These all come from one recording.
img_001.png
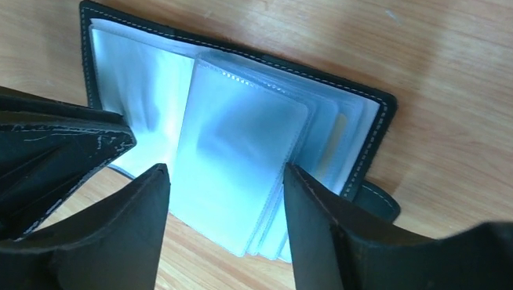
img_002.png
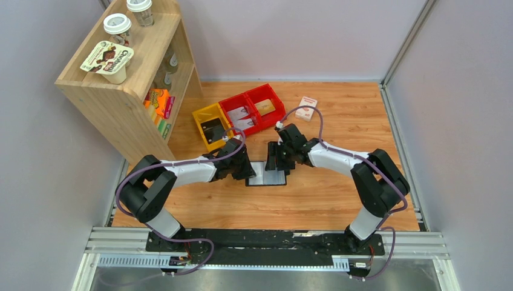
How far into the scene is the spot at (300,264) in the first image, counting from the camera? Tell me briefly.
4.5 inches from the camera.
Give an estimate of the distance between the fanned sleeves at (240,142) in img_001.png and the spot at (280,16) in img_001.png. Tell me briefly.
Close to 2.2 inches.
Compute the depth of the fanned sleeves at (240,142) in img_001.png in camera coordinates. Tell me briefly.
Looks like 6.0 inches.
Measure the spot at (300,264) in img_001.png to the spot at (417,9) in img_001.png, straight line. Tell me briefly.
approx 3.8 inches
